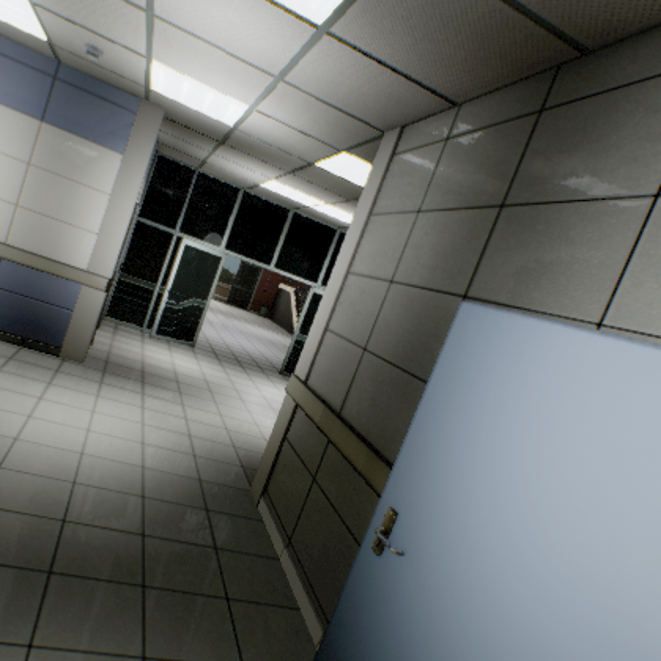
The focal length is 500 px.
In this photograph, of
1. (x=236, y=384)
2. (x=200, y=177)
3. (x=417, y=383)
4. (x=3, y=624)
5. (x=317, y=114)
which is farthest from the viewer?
(x=200, y=177)

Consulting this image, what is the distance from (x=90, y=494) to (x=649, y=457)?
3.26 m

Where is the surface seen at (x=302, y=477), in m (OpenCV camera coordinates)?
(-0.22, 1.09, 3.67)

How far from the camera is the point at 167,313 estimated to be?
9290mm

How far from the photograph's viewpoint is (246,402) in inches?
290

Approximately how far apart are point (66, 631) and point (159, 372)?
5.18 metres

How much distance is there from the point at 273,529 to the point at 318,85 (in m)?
3.34

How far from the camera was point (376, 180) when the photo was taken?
13.5 ft

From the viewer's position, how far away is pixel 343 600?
237cm

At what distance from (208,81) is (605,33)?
10.7 feet

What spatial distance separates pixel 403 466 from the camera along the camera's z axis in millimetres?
2308

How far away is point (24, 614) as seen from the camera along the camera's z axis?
217 centimetres

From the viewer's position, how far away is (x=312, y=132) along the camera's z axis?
4917 millimetres

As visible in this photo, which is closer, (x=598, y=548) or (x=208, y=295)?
(x=598, y=548)

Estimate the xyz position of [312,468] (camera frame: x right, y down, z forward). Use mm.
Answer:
(-147, 991, 3585)

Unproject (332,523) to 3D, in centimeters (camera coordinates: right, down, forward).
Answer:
(0, 120, 311)

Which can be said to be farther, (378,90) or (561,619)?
(378,90)

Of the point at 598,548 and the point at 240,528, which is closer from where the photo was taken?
the point at 598,548

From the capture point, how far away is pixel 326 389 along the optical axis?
3790 mm

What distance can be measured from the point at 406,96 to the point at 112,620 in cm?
356

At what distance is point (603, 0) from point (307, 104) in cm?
254

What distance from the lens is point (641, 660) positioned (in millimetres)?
1356

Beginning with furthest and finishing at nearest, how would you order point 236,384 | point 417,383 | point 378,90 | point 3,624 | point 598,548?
point 236,384, point 378,90, point 417,383, point 3,624, point 598,548
